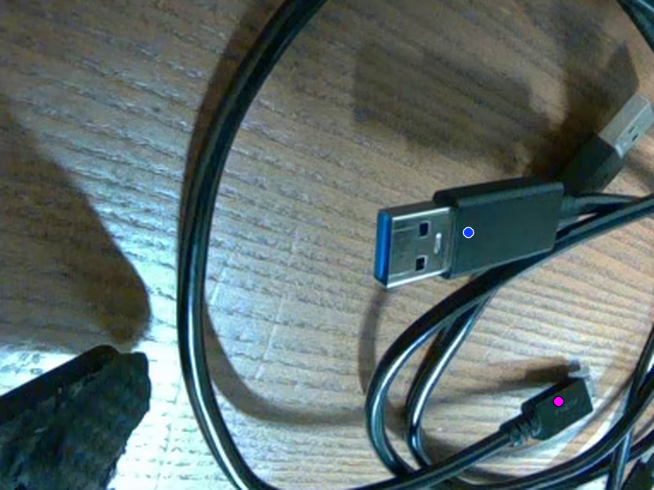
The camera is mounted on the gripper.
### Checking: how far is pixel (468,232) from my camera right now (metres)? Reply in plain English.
The depth at pixel (468,232) is 0.094 metres.

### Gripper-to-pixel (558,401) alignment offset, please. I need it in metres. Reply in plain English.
You point straight at pixel (558,401) after moving 0.043 metres right and 0.051 metres down.

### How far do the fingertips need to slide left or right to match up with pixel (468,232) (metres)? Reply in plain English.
The left/right gap between the gripper fingers and pixel (468,232) measures 0.011 metres right.

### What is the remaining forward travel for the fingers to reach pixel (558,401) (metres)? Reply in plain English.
The approach depth from the fingertips to pixel (558,401) is about 0.042 metres.

